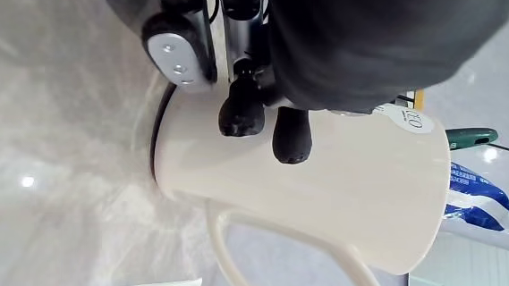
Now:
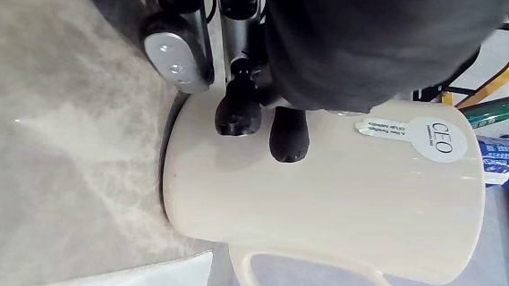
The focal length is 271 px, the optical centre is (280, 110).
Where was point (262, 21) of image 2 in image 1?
on the gripper
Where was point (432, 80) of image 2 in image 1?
on the gripper
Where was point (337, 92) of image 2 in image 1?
on the gripper
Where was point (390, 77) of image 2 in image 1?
on the gripper
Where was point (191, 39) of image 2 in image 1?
on the gripper
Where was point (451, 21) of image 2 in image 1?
on the gripper
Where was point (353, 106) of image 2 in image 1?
on the gripper
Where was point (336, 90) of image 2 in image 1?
on the gripper
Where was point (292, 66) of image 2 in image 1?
on the gripper
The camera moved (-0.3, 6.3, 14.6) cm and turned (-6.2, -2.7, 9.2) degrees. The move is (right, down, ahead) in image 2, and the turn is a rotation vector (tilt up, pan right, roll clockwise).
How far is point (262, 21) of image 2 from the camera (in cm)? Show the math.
Same point in image 1: it moves with the camera, so can't triangulate
Depth: about 9.0 cm
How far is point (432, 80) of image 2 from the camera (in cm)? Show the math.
Same point in image 1: it moves with the camera, so can't triangulate
Depth: about 6.7 cm
